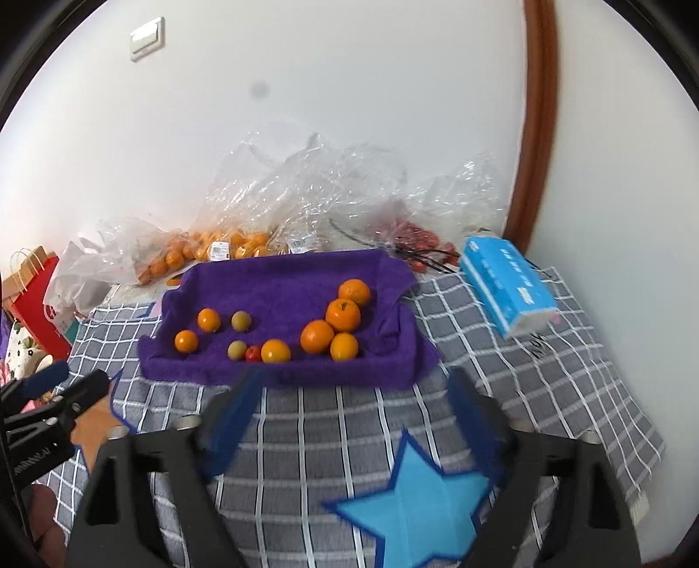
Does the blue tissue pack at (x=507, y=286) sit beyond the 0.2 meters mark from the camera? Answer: yes
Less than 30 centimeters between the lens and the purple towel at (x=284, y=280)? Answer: no
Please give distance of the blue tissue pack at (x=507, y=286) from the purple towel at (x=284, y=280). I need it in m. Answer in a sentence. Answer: The purple towel at (x=284, y=280) lies at a distance from the blue tissue pack at (x=507, y=286) of about 0.329 meters.
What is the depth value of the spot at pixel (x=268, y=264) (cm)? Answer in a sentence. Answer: The z-distance from the camera to the spot at pixel (x=268, y=264) is 41.7 centimeters.
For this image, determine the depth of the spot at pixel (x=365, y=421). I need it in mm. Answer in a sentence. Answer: The spot at pixel (x=365, y=421) sits 253 millimeters from the camera.
